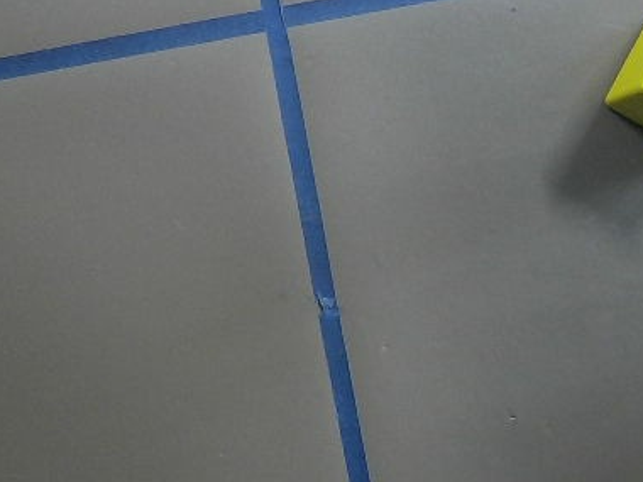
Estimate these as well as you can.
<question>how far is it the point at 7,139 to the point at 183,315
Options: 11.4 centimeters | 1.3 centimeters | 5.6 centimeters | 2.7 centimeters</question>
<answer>11.4 centimeters</answer>
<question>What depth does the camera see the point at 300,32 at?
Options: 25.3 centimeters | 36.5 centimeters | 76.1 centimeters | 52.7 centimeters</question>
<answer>36.5 centimeters</answer>
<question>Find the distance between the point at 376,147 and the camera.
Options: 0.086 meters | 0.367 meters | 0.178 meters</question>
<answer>0.367 meters</answer>
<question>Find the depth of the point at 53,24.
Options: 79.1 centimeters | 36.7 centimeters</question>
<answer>36.7 centimeters</answer>
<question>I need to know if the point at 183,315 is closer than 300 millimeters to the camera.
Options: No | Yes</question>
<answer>No</answer>
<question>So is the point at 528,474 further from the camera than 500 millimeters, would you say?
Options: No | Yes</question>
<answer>No</answer>
